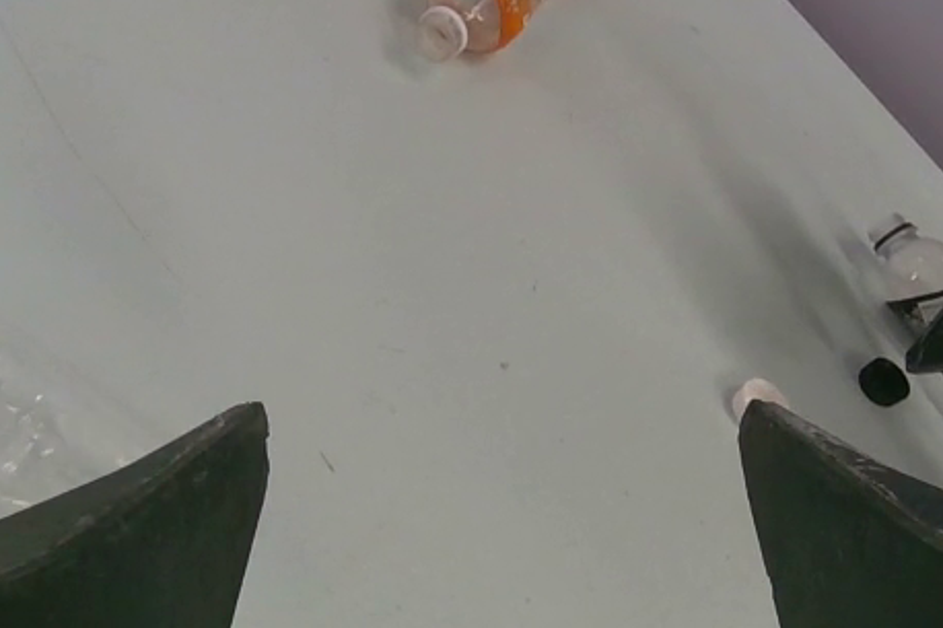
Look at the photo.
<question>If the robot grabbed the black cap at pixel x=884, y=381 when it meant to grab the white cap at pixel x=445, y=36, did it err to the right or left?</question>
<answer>right</answer>
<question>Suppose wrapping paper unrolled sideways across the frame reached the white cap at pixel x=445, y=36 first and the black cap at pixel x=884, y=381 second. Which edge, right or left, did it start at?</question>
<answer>left</answer>
